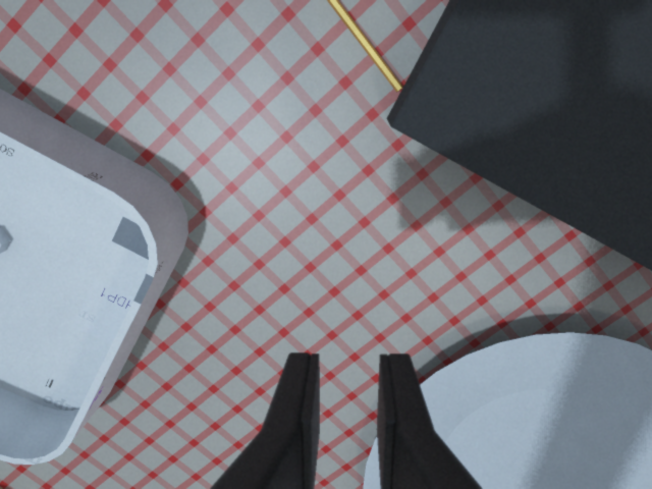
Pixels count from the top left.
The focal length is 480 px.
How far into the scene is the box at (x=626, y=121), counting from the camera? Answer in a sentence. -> The depth is 7.1 inches.
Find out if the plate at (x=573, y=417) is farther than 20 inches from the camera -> No.
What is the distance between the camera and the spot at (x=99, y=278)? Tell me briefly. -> Approximately 10.0 inches.
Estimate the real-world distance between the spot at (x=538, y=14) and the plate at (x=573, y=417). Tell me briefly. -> About 8.5 inches.
